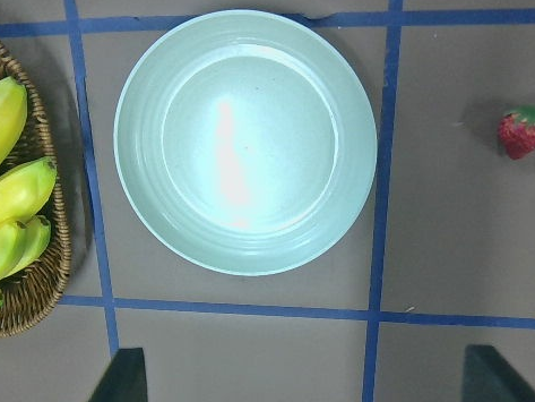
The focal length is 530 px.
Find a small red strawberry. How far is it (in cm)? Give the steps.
Location: (521, 128)
Opposite edges: (513, 108), (534, 148)
Apparent size = √((534 − 513)² + (148 − 108)²) = 45 px
Physical size ≈ 3.1 cm
Distance from the camera = focal length × physical size ÷ apparent size = 530 × 3.1 ÷ 45 = 36.5 cm
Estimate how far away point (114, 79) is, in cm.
41.1
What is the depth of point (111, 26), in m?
0.397
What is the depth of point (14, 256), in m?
0.396
